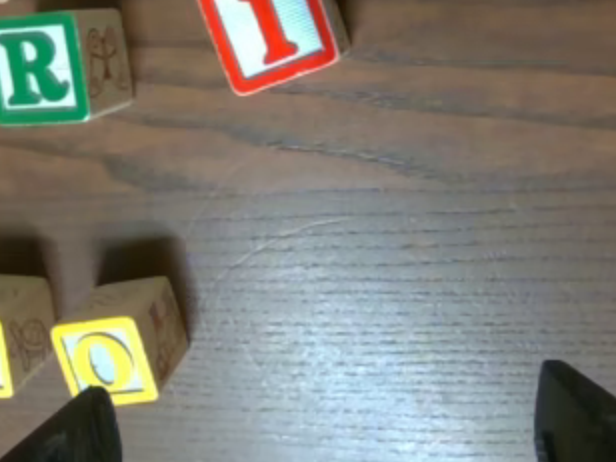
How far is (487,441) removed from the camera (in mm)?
227

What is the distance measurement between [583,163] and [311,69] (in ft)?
0.285

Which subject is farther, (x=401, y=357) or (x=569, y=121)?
(x=401, y=357)

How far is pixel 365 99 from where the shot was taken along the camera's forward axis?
0.193 m

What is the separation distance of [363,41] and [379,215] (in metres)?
0.054

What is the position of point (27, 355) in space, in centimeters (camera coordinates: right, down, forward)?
(-9.5, 4.2, 22.1)

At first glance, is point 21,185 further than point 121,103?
Yes

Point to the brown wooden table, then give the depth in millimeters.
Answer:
(477, 277), 207 millimeters

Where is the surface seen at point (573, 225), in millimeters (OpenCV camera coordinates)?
(80, -2, 196)

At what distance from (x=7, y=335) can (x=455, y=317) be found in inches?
5.67

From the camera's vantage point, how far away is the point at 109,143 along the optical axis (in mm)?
211

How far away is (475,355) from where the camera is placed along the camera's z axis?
0.709 feet

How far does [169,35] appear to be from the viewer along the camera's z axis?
0.643 feet

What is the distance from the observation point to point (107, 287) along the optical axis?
22.6cm

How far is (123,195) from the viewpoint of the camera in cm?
21.7

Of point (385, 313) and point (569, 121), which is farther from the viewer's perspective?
point (385, 313)

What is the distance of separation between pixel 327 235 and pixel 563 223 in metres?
0.073

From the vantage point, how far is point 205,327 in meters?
0.229
